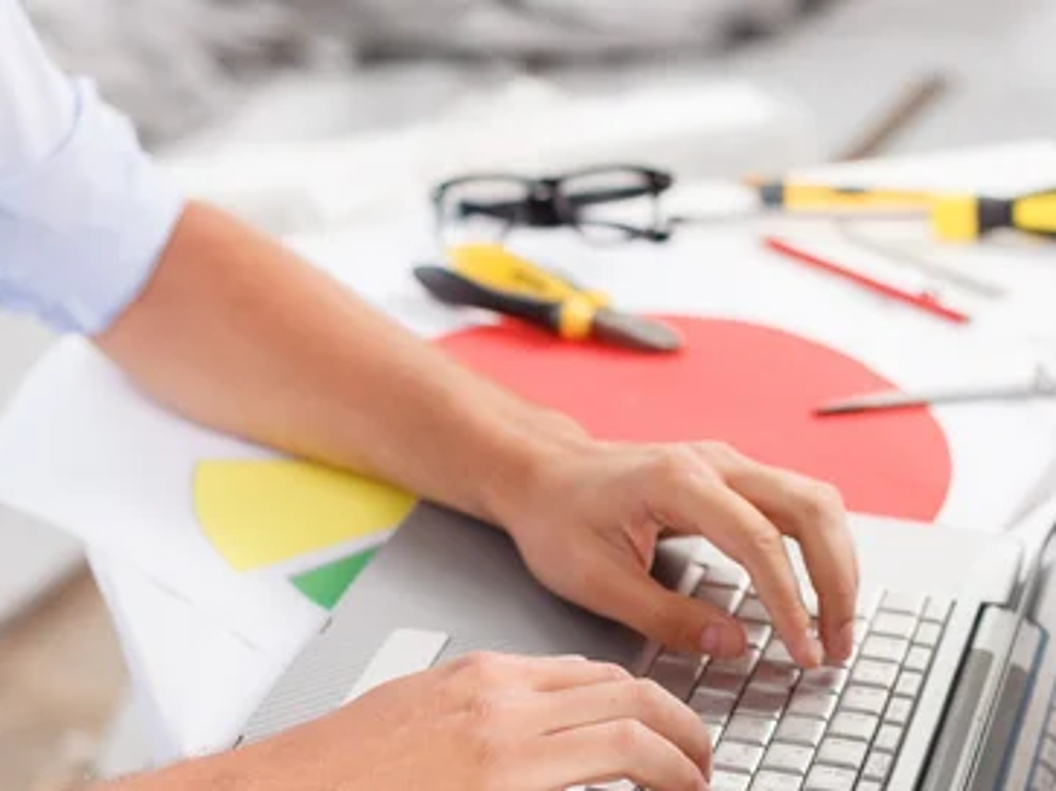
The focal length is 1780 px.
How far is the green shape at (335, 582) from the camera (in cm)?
83.5
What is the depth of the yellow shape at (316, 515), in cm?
88.8
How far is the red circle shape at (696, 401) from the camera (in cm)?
98.3
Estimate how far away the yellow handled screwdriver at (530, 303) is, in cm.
106.0
